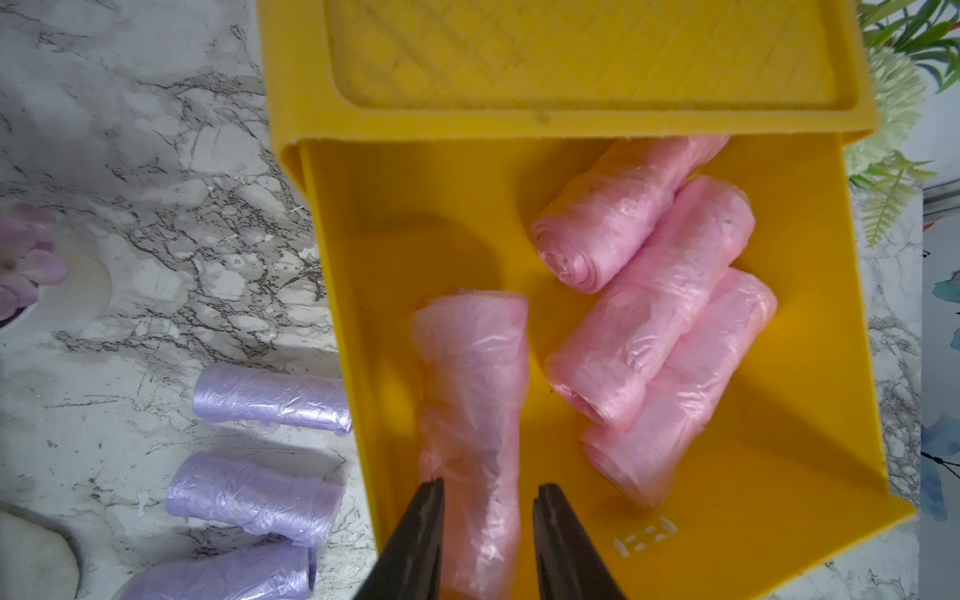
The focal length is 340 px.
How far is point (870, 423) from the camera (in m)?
0.13
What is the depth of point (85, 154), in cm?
23.8
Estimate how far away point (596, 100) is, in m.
0.08
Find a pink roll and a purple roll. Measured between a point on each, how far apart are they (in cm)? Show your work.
Pink roll: pixel (591, 230), depth ~ 12.5 cm
Purple roll: pixel (235, 492), depth ~ 21.9 cm
Offset in the image plane ~ 24.7 cm
Depth offset = 21.9 - 12.5 = 9.4 cm
Distance = sqrt(offset in the image plane**2 + depth offset**2) = sqrt(24.7**2 + 9.4**2) = 26.4 cm
